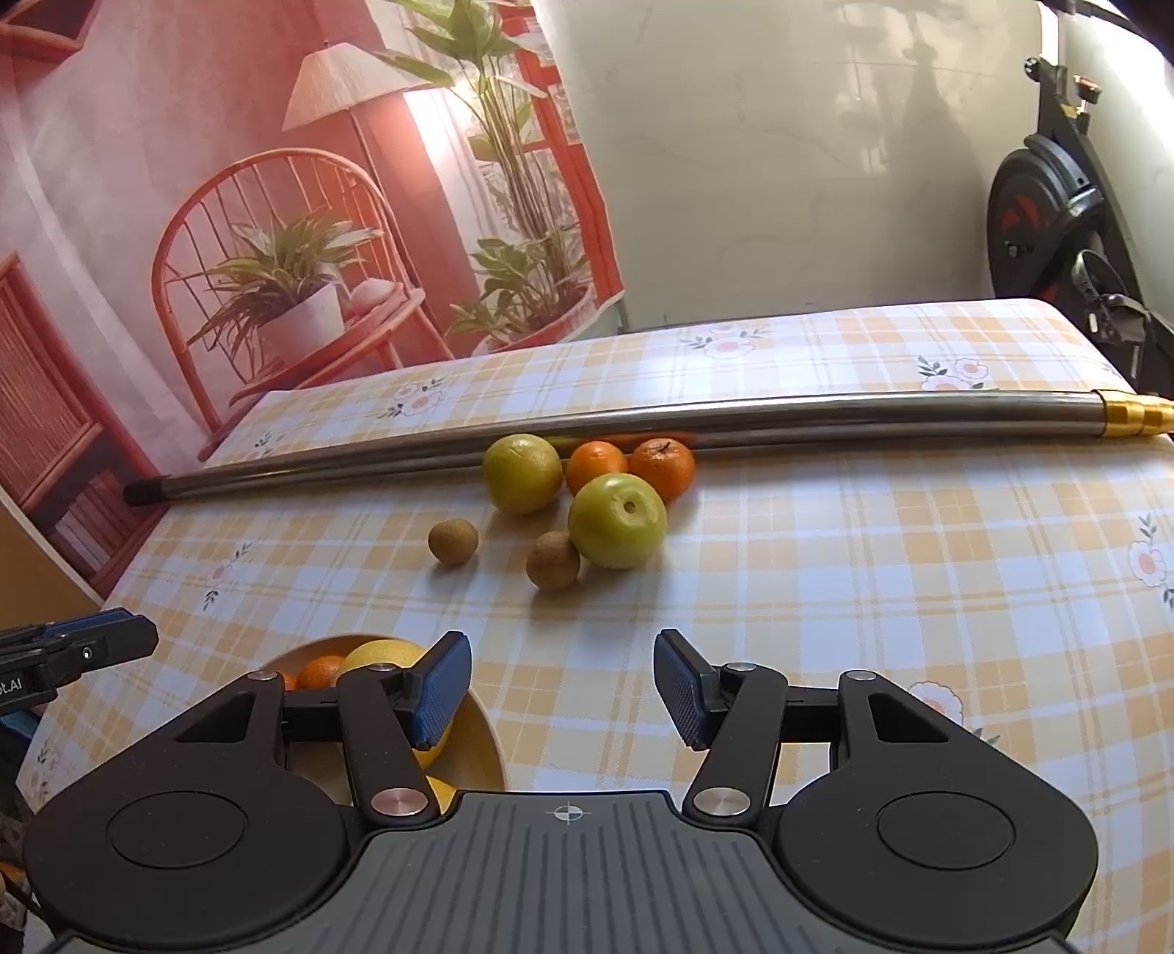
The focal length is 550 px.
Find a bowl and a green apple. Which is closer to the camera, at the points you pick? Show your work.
Bowl: at (481, 742), depth ≈ 20.7 cm
Green apple: at (618, 519), depth ≈ 25.3 cm
Comparison: 20.7 < 25.3
Closer to the camera: bowl
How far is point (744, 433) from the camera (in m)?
0.299
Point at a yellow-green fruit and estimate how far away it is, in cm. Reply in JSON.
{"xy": [523, 474], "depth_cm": 30.4}
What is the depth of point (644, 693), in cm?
22.7
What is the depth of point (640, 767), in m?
0.203
